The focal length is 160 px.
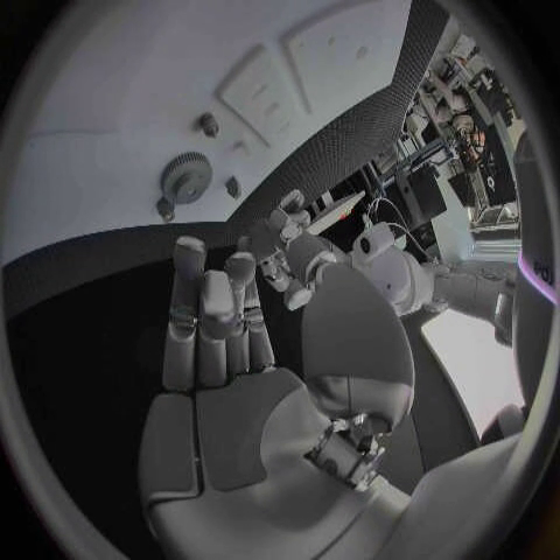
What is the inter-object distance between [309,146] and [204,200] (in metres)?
0.203

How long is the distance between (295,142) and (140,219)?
244mm

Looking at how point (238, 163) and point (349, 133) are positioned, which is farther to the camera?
point (349, 133)

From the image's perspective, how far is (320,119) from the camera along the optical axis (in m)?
0.184

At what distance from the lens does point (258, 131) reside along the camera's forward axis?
15.2cm

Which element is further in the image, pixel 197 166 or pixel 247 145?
pixel 247 145

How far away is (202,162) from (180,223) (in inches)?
4.99

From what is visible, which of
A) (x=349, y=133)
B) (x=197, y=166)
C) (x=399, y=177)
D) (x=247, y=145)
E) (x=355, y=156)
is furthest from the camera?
(x=399, y=177)

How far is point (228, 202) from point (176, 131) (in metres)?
0.173

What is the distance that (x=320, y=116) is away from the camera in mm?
177

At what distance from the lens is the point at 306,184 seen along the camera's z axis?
0.420m

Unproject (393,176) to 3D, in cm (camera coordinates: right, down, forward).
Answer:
(88.8, -62.1, 88.5)

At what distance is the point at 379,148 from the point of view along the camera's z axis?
0.398m

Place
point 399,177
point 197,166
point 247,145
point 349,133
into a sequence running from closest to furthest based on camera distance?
point 197,166
point 247,145
point 349,133
point 399,177

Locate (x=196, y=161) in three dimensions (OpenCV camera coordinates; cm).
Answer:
(-8.2, -9.9, 13.4)

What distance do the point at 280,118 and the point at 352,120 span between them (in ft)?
0.585

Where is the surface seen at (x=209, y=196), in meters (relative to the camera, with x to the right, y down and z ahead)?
(-0.103, -0.104, 0.219)

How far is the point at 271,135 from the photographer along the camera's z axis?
0.172m

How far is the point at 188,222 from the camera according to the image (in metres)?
0.247

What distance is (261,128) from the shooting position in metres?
0.151

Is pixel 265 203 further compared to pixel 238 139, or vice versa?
pixel 265 203

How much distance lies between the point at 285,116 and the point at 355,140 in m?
0.256

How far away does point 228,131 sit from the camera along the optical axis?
135 mm
